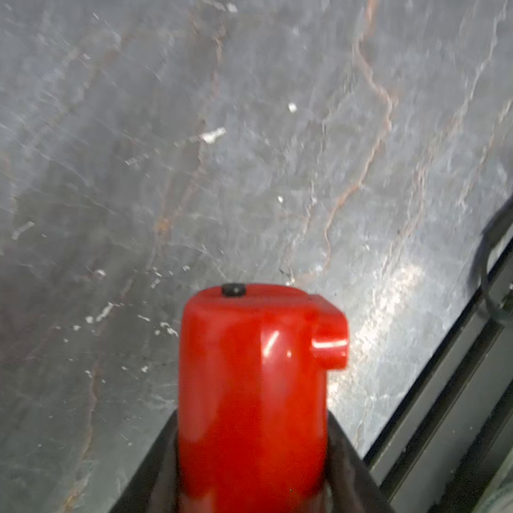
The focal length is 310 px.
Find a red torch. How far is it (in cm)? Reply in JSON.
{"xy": [254, 372], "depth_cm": 6.5}
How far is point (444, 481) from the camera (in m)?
0.182
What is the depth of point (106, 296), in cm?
19.6
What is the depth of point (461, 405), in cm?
18.5
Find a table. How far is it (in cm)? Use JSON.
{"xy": [4, 155], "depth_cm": 20.5}
